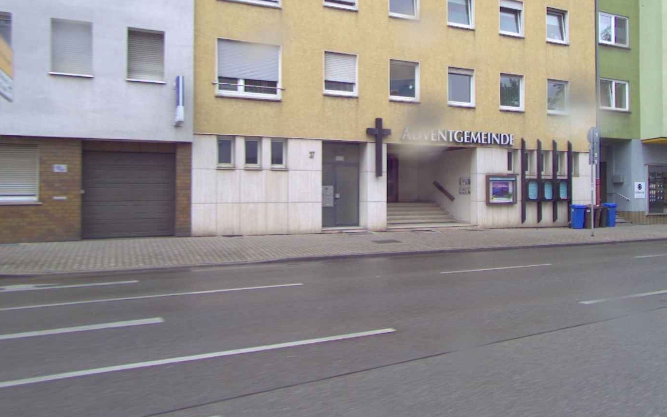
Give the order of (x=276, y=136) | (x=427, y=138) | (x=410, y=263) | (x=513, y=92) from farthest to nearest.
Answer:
1. (x=513, y=92)
2. (x=427, y=138)
3. (x=276, y=136)
4. (x=410, y=263)

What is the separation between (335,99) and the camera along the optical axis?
16012 millimetres

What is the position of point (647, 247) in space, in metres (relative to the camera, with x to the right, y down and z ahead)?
(8.32, 0.99, 12.69)

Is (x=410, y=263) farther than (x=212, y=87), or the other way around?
(x=212, y=87)

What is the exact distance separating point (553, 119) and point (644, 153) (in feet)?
19.6

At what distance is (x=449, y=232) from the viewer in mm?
15838

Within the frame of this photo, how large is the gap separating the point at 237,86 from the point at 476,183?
382 inches

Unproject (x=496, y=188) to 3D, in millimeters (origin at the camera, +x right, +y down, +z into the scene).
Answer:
(6431, -748, 18766)

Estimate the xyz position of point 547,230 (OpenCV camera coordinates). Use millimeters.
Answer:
(7579, 747, 16984)

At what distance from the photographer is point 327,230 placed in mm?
15722

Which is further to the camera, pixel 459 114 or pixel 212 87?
pixel 459 114

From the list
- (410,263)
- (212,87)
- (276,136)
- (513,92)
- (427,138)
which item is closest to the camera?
(410,263)

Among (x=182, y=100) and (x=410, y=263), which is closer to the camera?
(x=410, y=263)

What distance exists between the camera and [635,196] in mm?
22185

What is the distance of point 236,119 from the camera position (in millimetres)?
14731

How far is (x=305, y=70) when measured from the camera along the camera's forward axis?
1557cm

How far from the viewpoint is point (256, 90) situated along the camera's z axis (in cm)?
1506

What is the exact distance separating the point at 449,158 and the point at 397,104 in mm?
4494

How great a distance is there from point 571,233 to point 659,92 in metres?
9.96

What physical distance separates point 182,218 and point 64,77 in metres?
4.87

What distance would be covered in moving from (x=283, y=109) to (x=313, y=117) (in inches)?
41.9

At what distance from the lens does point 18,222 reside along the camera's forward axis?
41.7 feet

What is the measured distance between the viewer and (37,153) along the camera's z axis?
12759 mm
